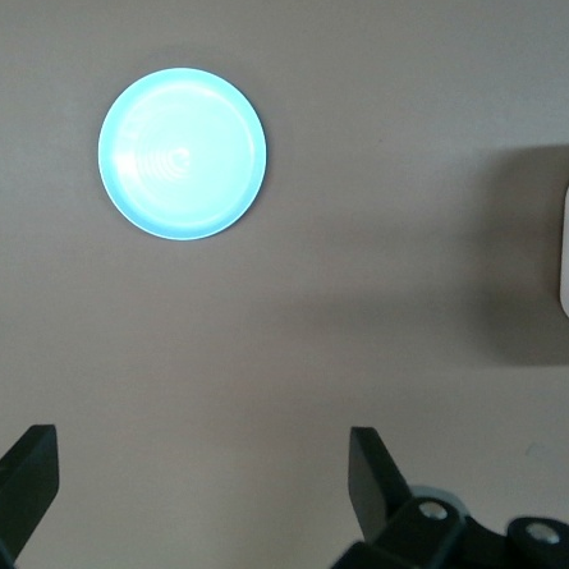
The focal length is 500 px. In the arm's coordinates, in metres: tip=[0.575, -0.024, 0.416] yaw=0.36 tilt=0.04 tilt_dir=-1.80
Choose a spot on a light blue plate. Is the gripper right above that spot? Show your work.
Light blue plate: at (183, 152)
Where the gripper would land: (232, 278)
Offset right in the picture ≈ -0.053 m
Offset up in the picture ≈ 0.145 m
Picture right, in the arm's axes = (cos(yaw), sin(yaw)) = (cos(0.36), sin(0.36)) = (0.936, 0.352)
Picture up, in the arm's axes = (-sin(yaw), cos(yaw)) = (-0.352, 0.936)
Move = offset right × picture right + offset up × picture up = -0.053 × (0.936, 0.352) + 0.145 × (-0.352, 0.936) = (-0.101, 0.117) m
New position = tip + move = (0.575, -0.024) + (-0.101, 0.117) = (0.474, 0.093) m
Length of the move = √((-0.101)² + 0.117²) = 0.155 m
Lined up (within 0.02 m)? 0.155 ≥ 0.02, so no
